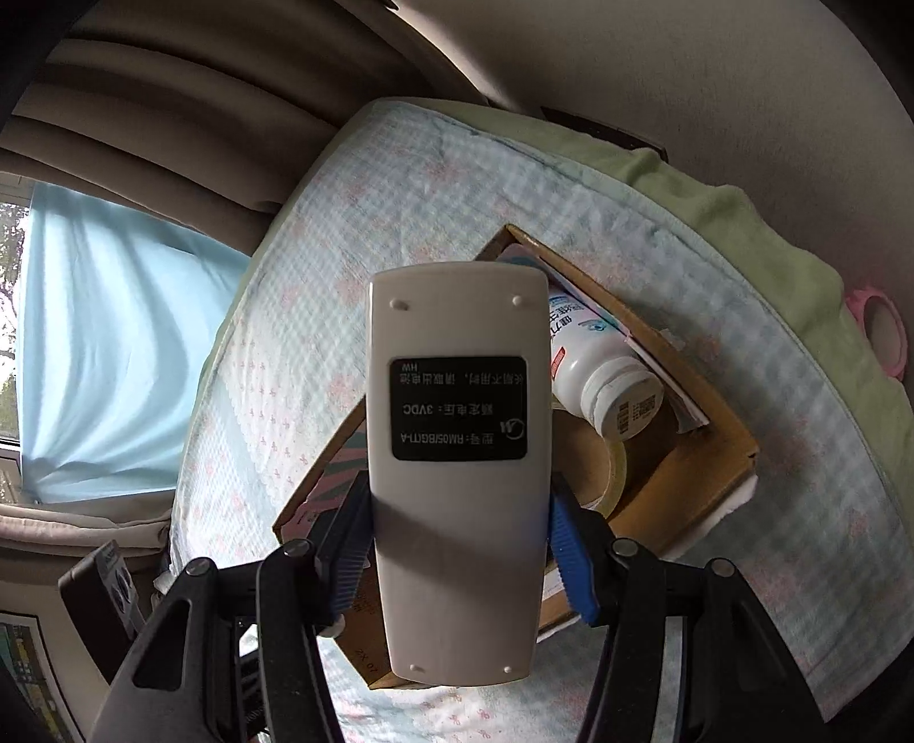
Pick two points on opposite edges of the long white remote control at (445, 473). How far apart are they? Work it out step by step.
Real span ≈ 5.5 cm
Opposite edges: (369, 473), (549, 473)
Span in the image = 549 - 369 = 180 px
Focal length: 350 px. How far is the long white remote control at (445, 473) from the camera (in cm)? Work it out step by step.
Distance = focal length · real span / span in the image = 350 · 5.5 / 180 = 10.7 cm
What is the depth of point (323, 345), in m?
0.397
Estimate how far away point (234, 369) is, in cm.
53.6
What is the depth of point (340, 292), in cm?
38.6
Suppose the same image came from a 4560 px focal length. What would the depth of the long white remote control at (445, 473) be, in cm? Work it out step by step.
Distance = focal length · real span / span in the image = 4560 · 5.5 / 180 = 139.3 cm
